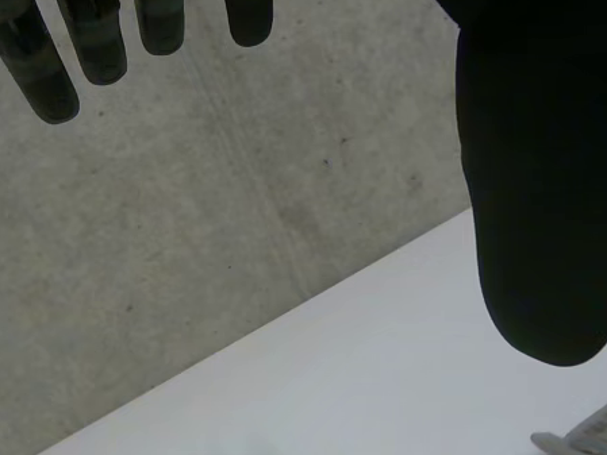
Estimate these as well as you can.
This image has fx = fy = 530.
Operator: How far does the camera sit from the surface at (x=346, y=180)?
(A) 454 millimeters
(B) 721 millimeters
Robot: B
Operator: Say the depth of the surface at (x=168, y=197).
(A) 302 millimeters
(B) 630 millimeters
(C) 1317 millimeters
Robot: B
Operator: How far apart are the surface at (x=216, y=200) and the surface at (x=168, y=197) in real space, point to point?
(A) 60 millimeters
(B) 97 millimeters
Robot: A
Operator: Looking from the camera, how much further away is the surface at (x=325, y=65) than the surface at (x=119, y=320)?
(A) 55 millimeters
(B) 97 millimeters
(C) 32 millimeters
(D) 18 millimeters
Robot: B
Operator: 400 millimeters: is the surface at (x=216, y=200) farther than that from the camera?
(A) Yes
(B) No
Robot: A
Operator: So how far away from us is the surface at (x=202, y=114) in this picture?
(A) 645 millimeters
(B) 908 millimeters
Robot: A
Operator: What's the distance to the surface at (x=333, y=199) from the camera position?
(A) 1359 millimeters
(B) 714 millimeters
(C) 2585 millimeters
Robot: B
